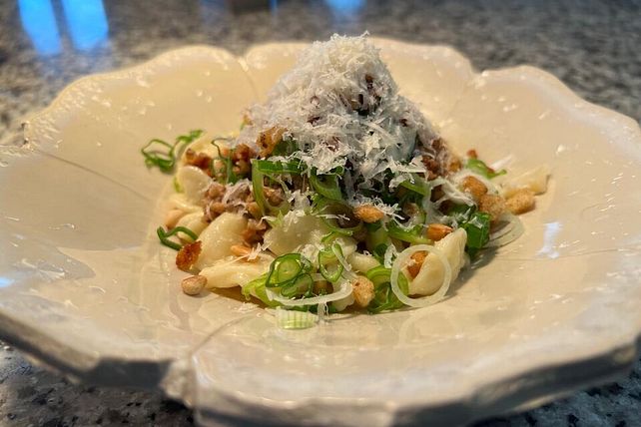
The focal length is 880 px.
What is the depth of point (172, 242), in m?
0.320
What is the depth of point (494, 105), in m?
0.370
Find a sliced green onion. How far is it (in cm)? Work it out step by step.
Location: (167, 151)
Endpoints: (145, 163), (202, 133)
Span in pixels = √((202 − 145)² + (163 − 133)²) = 64 px
Real span ≈ 2.6 cm
Distance = focal length × real span / span in pixels = 880 × 2.6 / 64 = 35.8 cm
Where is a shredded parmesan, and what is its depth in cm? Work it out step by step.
Location: (344, 115)
Endpoints: (277, 83), (444, 151)
Span in pixels = √((444 − 277)² + (151 − 83)²) = 180 px
Real span ≈ 6.3 cm
Distance = focal length × real span / span in pixels = 880 × 6.3 / 180 = 30.8 cm
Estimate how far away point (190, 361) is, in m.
0.232
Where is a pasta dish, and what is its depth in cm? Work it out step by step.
Location: (333, 194)
Endpoints: (169, 197), (543, 191)
Span in pixels = √((543 − 169)² + (197 − 191)²) = 374 px
Real span ≈ 12.9 cm
Distance = focal length × real span / span in pixels = 880 × 12.9 / 374 = 30.4 cm
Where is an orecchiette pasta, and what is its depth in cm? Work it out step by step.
Location: (436, 266)
Endpoints: (414, 294), (465, 233)
Span in pixels = √((465 − 414)² + (294 − 233)²) = 80 px
Real span ≈ 2.6 cm
Distance = focal length × real span / span in pixels = 880 × 2.6 / 80 = 28.6 cm
